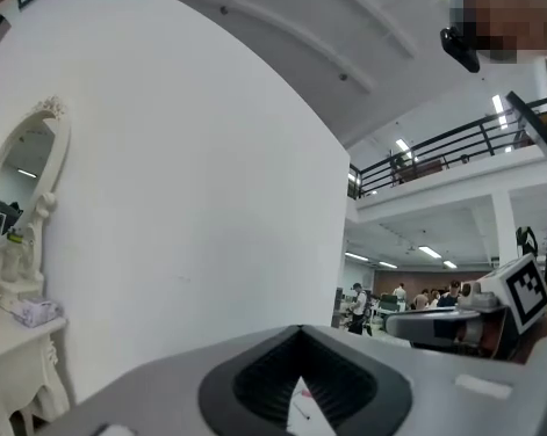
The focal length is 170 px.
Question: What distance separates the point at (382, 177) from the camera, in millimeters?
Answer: 3054 millimeters.

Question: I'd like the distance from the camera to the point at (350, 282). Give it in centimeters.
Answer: 469 centimeters.

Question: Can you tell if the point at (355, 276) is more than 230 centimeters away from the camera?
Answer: Yes.

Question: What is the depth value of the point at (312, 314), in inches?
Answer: 32 inches.

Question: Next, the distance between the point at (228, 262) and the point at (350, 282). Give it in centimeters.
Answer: 500 centimeters.

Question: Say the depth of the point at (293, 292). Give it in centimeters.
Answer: 79 centimeters.

